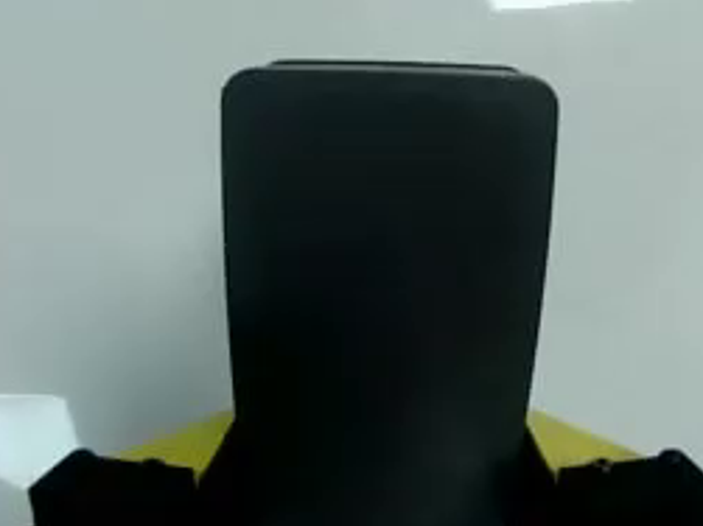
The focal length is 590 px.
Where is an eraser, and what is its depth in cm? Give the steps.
Position in the image: (385, 339)
Edge pixels: (231, 348), (536, 348)
Size in pixels = 536 − 231 = 305 px
Real size ≈ 5.0 cm
Distance = focal length × real size / size in pixels = 590 × 5.0 / 305 = 9.7 cm
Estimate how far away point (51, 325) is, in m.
0.184
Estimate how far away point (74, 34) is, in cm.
17.7
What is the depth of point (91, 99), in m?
0.179
